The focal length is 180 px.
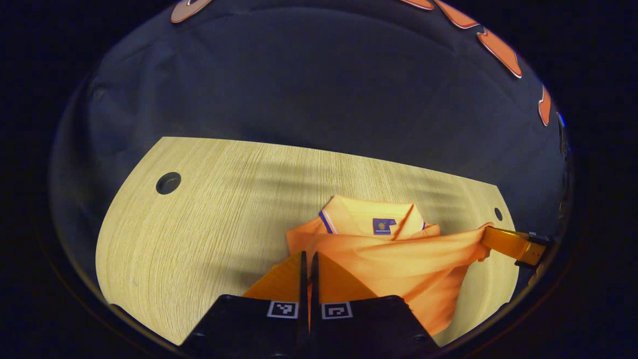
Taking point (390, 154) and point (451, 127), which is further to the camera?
point (390, 154)

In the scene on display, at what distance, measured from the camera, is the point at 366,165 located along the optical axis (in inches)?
14.10

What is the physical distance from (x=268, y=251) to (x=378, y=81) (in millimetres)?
330

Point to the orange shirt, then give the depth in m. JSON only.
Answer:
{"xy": [397, 259], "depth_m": 0.207}

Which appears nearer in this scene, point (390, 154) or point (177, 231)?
point (177, 231)

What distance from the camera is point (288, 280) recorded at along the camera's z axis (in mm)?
93

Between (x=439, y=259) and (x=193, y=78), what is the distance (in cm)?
58.5

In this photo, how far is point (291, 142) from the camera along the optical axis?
0.369 meters

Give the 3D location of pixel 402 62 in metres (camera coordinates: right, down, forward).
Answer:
(0.130, -0.202, 0.183)

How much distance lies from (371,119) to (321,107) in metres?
0.095

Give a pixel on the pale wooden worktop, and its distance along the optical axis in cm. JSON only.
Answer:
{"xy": [207, 216], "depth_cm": 22.2}

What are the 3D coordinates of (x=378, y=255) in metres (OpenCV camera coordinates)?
(0.083, 0.118, 0.210)

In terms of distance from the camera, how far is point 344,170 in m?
0.337

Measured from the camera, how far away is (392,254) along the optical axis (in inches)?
8.33

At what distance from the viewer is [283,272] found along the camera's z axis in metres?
0.104

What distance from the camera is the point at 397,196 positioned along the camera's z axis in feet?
1.018

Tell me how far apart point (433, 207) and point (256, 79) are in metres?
0.438

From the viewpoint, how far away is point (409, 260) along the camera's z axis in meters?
0.207

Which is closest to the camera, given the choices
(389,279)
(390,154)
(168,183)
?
(389,279)
